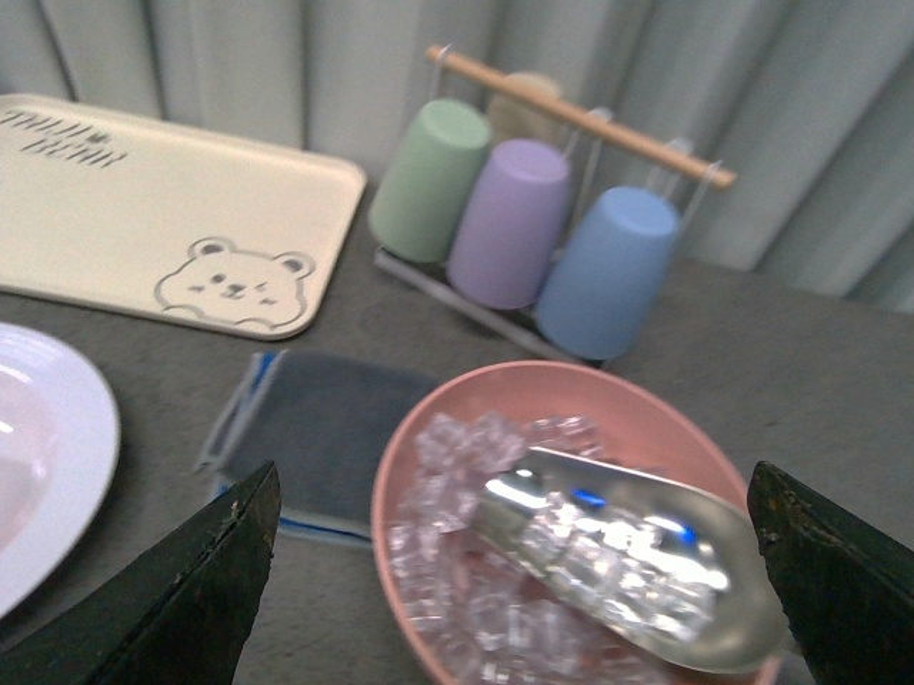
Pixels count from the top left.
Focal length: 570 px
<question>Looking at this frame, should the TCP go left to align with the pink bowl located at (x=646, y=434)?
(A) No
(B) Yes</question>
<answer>(A) No</answer>
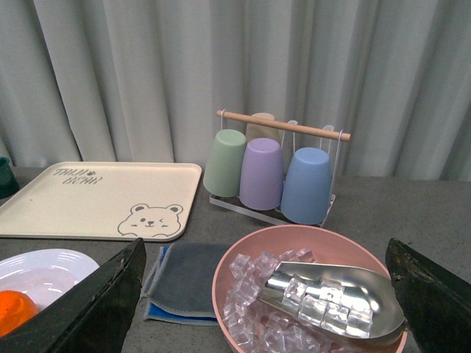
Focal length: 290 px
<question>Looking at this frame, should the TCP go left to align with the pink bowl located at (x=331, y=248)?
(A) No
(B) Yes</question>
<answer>(A) No</answer>
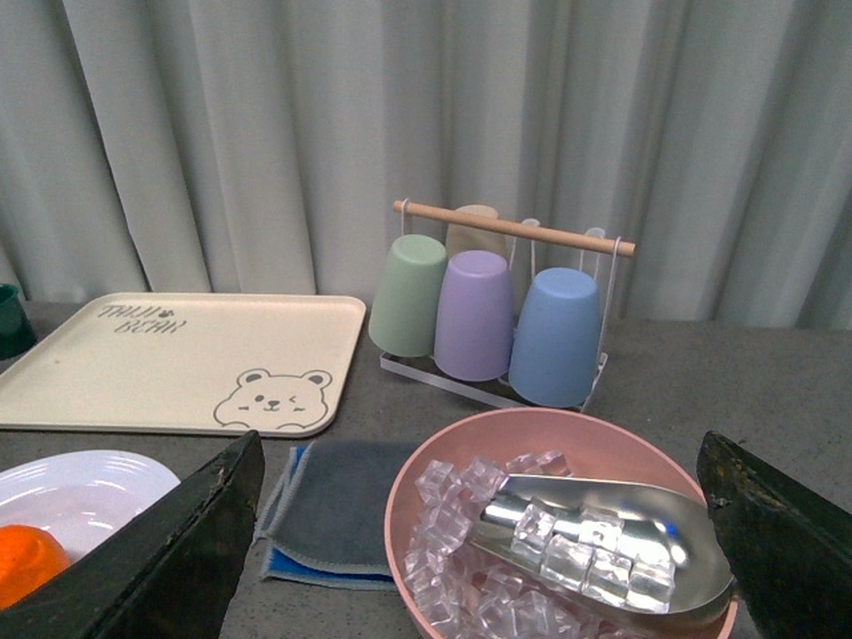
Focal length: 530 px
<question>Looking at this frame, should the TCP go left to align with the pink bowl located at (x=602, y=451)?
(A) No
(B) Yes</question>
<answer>(A) No</answer>
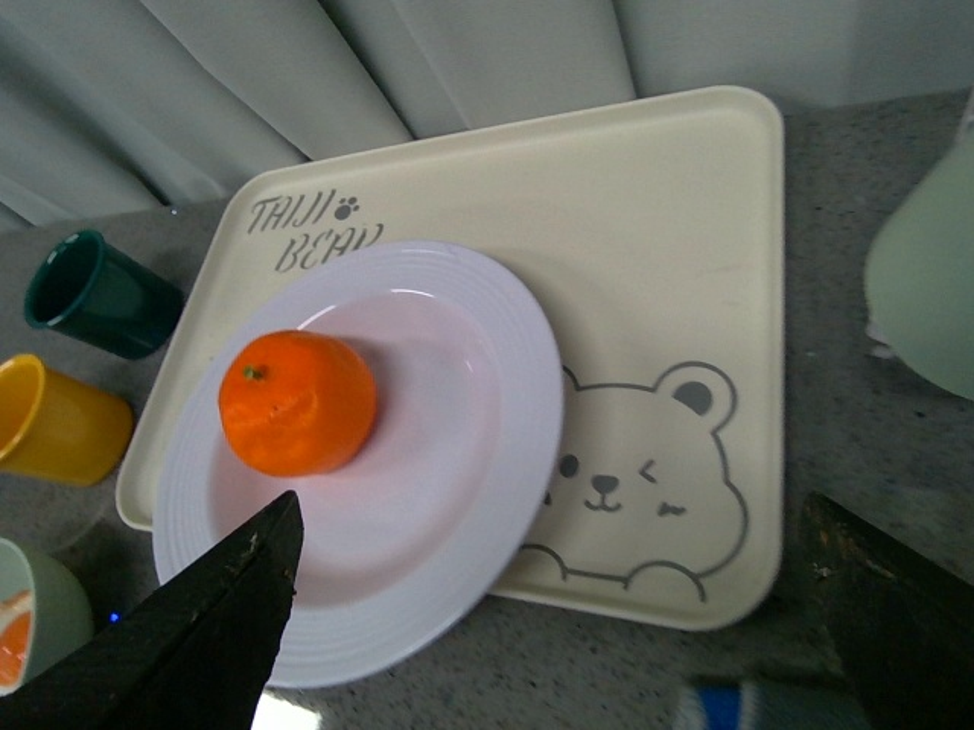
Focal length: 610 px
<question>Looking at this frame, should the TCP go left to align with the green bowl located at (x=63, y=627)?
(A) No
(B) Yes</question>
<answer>(B) Yes</answer>
